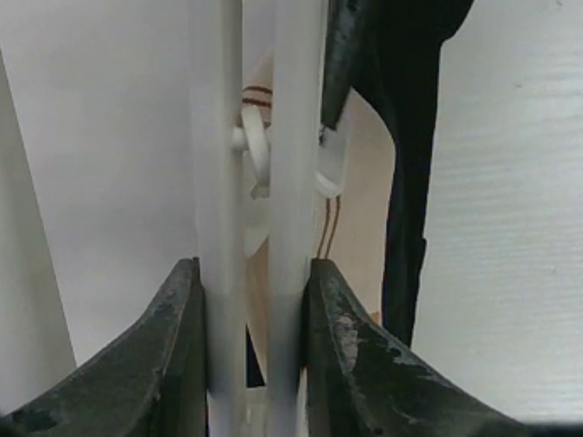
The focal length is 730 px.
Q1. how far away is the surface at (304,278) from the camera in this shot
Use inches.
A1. 4.8

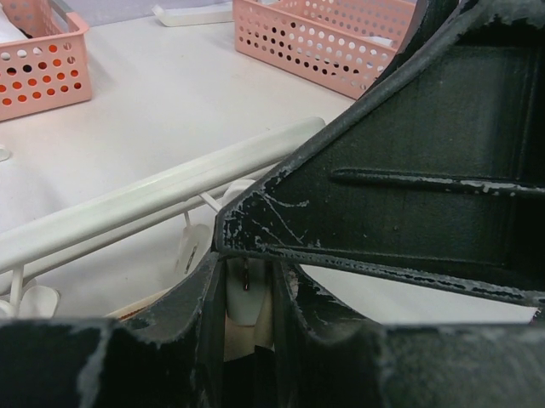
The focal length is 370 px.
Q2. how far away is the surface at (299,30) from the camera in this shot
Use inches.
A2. 19.8

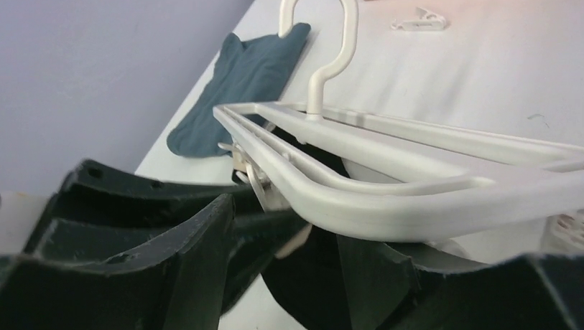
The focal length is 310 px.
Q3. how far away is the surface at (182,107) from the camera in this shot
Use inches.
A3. 25.5

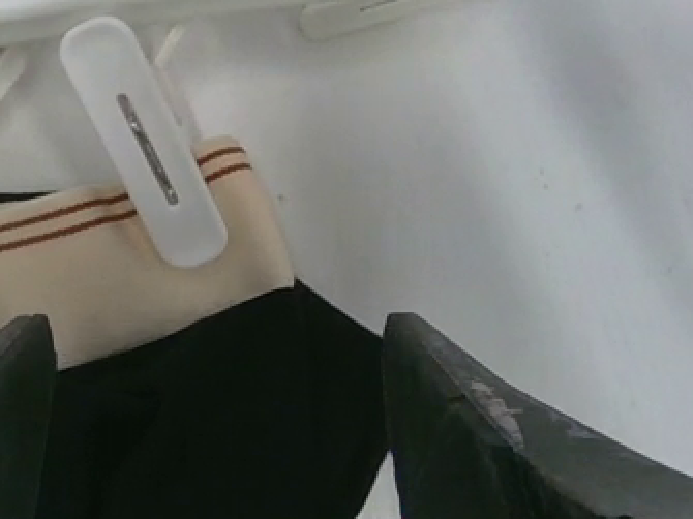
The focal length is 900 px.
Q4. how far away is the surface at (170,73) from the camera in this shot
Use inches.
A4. 8.1

